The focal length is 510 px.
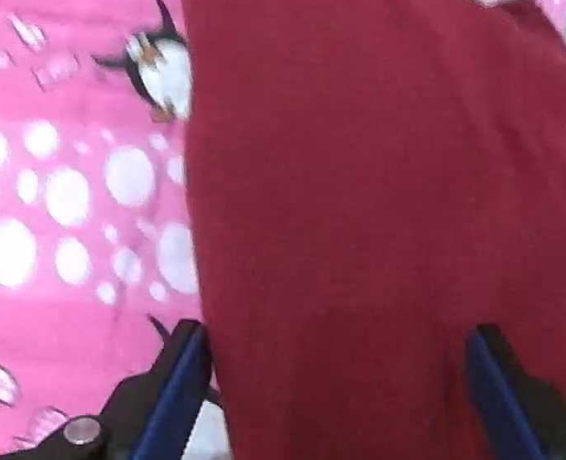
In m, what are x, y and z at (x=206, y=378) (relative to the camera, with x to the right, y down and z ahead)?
(-0.018, 0.034, 0.114)

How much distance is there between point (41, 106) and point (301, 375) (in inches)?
5.57

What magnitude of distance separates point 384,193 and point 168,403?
3.16 inches

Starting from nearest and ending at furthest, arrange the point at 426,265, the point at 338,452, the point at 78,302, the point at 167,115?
the point at 338,452 < the point at 426,265 < the point at 78,302 < the point at 167,115

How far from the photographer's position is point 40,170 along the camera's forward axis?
0.557ft

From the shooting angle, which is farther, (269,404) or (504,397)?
(269,404)

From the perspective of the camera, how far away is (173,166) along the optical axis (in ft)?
0.610

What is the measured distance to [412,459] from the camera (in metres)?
0.113

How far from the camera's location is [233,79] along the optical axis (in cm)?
14.2

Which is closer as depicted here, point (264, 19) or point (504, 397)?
point (504, 397)

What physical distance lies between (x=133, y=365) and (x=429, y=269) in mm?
96

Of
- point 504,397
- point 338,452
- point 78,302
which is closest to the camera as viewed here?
point 504,397

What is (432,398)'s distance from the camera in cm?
11.9

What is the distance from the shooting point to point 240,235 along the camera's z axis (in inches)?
4.99

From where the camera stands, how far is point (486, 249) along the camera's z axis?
14.1 cm

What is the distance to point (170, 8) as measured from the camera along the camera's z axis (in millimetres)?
203

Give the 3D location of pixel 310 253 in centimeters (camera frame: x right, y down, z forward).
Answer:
(0.7, 0.6, 12.7)

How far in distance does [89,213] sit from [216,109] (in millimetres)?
65

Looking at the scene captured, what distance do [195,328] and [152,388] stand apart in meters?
0.024

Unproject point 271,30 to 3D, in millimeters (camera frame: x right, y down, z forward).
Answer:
(-4, -61, 148)

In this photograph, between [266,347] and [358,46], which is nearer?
[266,347]

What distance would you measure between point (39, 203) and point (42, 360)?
0.179 ft

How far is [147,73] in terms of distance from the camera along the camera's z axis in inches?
7.70
